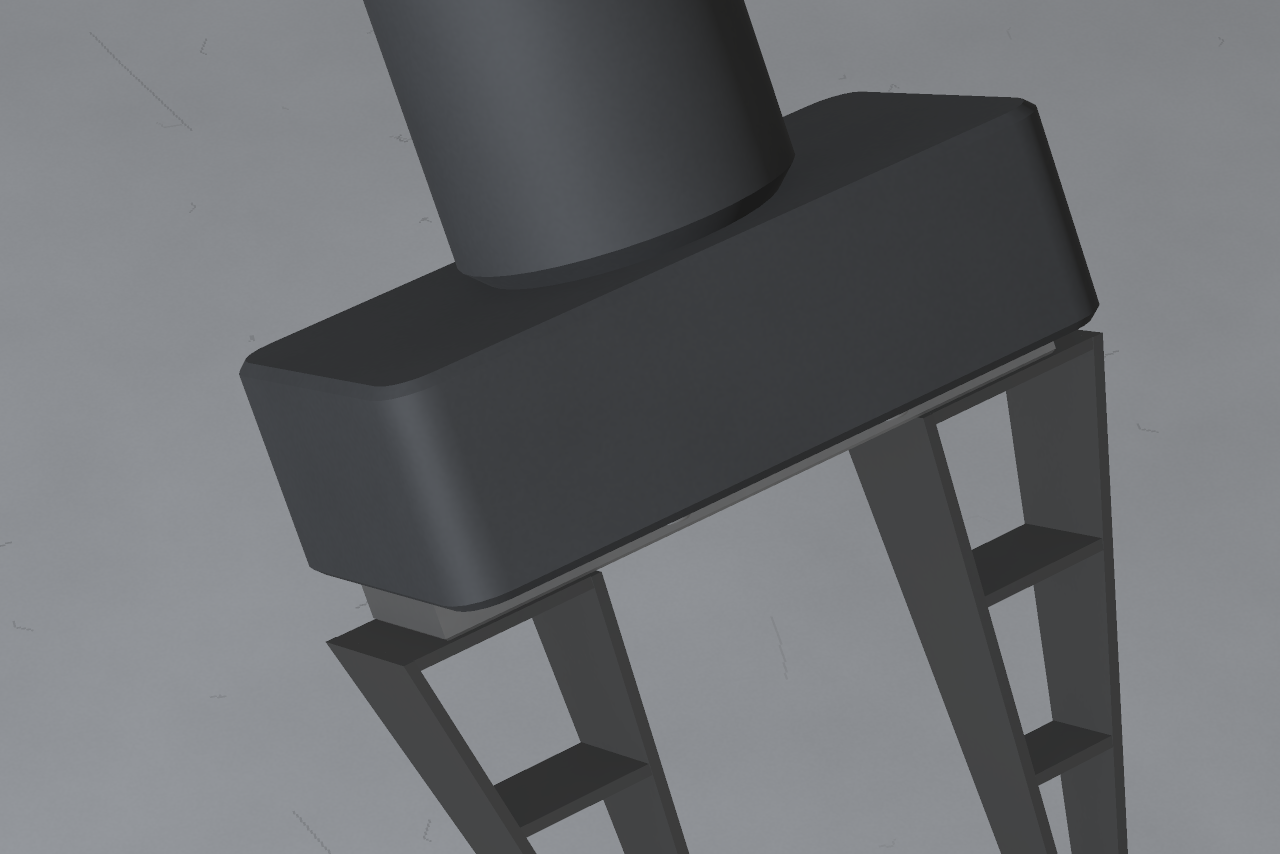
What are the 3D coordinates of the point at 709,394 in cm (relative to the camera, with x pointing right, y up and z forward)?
(0.9, 0.4, 60.7)

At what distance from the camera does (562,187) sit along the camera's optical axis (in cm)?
60.7

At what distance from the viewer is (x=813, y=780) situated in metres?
0.97

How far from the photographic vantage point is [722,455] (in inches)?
23.95

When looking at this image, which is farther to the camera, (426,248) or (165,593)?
(426,248)

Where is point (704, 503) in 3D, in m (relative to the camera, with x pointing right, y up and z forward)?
(0.008, -0.010, 0.609)

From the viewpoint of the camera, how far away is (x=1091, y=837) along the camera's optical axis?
0.67 m

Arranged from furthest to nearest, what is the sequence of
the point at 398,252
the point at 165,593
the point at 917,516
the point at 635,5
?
the point at 398,252 → the point at 165,593 → the point at 917,516 → the point at 635,5

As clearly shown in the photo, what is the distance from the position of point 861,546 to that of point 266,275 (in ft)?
0.50

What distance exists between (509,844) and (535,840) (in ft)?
1.10

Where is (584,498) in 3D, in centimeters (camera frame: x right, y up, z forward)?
(-0.7, -0.9, 60.0)

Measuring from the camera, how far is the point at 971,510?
1020mm

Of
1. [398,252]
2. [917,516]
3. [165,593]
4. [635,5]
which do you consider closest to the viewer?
[635,5]

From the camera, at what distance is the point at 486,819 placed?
2.046 ft

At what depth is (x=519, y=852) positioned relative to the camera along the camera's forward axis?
62.1 centimetres

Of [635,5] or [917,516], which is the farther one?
[917,516]

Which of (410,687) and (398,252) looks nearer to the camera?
(410,687)

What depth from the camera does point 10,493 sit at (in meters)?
1.02

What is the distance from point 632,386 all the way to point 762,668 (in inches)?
15.39

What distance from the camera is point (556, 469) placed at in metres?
0.60

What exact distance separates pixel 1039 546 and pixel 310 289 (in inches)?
16.81

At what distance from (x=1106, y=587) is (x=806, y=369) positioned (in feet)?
0.22

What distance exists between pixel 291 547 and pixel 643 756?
39.0 centimetres
